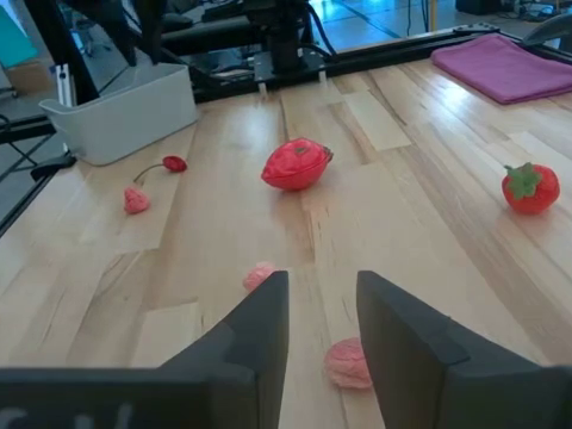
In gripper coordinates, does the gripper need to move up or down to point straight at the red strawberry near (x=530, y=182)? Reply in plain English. It's down in the gripper's frame.
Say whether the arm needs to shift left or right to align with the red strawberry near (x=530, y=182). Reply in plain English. Right!
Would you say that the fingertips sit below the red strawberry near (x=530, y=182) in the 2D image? Yes.
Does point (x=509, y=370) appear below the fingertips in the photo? Yes.
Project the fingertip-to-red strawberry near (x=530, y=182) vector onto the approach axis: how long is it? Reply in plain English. Approximately 7.2 in.
